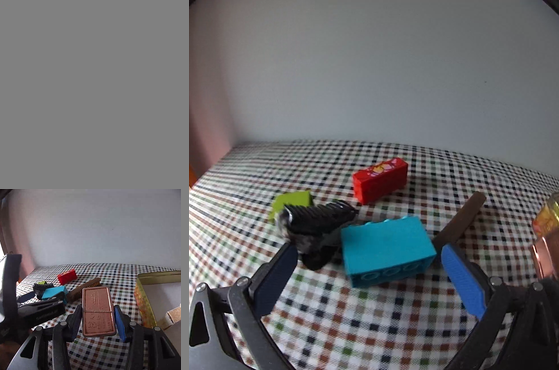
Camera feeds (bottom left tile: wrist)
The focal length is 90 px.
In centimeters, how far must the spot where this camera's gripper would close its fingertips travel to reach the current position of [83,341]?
7.8

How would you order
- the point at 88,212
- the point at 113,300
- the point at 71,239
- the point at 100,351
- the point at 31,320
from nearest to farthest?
the point at 31,320
the point at 100,351
the point at 113,300
the point at 88,212
the point at 71,239

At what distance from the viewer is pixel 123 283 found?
0.241 m

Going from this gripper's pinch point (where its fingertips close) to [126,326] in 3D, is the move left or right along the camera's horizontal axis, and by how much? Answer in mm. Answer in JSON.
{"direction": "right", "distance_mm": 24}

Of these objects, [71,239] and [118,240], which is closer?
[118,240]

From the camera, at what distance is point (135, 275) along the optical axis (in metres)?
0.258

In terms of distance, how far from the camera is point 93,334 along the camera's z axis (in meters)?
0.087

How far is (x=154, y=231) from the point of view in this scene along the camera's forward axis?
0.630ft

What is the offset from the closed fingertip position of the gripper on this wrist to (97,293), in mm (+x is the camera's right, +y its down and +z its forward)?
(1, -23, 2)

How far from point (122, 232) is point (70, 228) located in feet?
0.671

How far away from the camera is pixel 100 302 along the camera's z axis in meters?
0.118

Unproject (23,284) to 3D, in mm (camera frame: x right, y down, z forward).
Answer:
(-404, 21, 392)

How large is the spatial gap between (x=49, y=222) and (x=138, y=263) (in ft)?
1.443

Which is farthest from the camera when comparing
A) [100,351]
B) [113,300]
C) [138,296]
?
[113,300]

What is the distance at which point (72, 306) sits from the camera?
20.8cm

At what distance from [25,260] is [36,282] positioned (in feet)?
1.271

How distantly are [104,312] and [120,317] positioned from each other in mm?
26

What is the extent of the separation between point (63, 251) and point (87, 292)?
32.2 centimetres

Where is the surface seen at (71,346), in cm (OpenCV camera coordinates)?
(-4.0, 12.9, 12.6)

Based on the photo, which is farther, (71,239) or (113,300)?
(71,239)

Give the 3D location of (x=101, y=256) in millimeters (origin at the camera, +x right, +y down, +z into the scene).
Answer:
(42, -93, 339)

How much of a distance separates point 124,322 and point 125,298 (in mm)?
131

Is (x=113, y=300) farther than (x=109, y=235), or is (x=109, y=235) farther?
(x=109, y=235)

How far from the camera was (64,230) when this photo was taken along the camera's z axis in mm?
315

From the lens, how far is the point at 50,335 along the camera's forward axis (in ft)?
0.204

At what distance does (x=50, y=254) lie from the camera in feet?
1.396

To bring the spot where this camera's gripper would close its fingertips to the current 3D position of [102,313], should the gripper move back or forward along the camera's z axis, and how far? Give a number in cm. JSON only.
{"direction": "back", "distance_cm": 2.1}
